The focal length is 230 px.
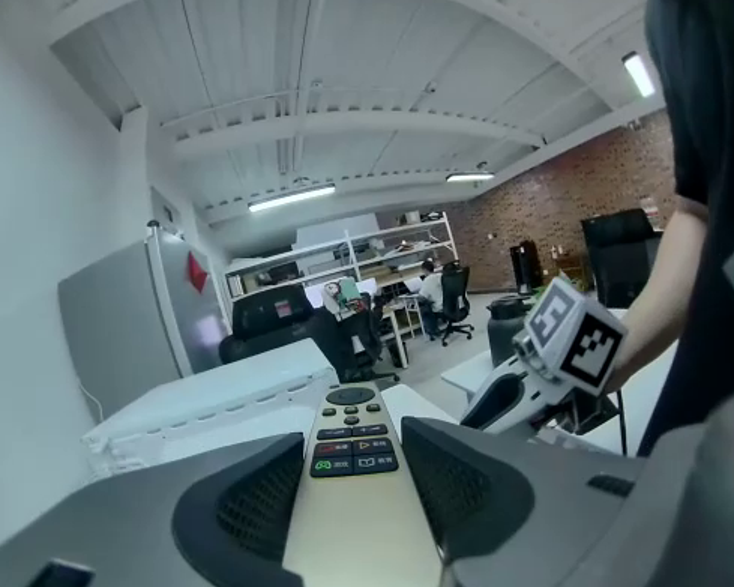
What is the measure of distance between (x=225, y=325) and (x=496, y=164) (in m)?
5.387

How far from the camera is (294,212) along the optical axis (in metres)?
3.469

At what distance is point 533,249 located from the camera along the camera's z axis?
13.582 ft

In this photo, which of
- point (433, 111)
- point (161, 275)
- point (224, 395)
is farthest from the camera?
point (433, 111)

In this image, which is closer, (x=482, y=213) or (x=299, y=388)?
(x=299, y=388)

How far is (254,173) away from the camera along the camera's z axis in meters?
2.474

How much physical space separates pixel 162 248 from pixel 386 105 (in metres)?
2.537

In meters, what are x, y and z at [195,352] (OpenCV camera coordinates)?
(-0.602, 0.199, 0.657)

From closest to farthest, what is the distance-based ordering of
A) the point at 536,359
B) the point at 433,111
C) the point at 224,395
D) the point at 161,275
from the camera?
the point at 536,359 < the point at 224,395 < the point at 161,275 < the point at 433,111

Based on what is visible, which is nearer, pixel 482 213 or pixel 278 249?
pixel 278 249

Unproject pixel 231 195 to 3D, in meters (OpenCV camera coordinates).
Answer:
(-1.849, -1.394, 2.740)

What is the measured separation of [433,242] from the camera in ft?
13.822

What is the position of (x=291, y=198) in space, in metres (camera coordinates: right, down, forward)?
(-0.948, -1.231, 2.730)

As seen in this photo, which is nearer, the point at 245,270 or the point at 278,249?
the point at 245,270

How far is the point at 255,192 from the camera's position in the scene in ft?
9.638

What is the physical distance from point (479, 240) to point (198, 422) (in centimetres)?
581.9

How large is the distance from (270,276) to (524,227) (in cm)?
505.3

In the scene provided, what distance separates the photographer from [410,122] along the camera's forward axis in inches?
90.08

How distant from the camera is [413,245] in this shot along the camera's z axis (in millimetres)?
3918

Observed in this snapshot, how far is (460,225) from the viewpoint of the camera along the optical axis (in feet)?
17.557

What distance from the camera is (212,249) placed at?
2796mm

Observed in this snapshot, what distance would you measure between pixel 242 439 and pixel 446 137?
3.889 m

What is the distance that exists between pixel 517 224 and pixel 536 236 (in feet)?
1.587
